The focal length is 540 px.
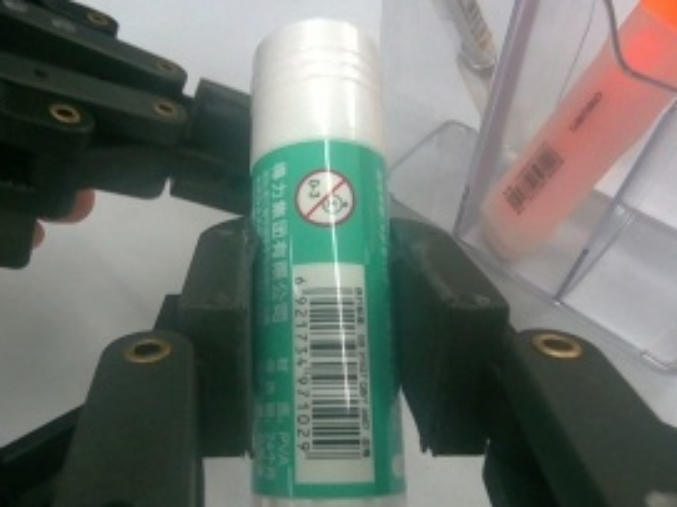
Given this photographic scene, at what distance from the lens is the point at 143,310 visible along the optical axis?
187 millimetres

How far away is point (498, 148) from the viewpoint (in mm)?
167

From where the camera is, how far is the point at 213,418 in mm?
69

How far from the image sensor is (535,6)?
0.133m

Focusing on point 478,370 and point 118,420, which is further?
point 478,370

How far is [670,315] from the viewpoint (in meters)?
0.164

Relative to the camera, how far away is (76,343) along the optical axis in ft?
0.584

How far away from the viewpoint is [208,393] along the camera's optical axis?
68mm

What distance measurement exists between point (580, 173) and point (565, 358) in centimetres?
9.9

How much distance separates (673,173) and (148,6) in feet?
0.960

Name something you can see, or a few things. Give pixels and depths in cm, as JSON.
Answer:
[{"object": "glue stick", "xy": [328, 280], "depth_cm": 7.9}]

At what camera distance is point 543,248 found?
0.181 meters

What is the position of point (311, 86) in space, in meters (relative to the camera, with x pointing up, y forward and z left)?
(0.028, 0.092, 0.005)

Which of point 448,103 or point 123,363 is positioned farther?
point 448,103

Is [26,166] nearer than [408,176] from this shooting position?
Yes

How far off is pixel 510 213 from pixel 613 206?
1.28 inches

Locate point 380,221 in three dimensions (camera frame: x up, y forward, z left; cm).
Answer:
(0.5, 8.8, -0.6)

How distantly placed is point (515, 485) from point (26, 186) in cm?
9.7
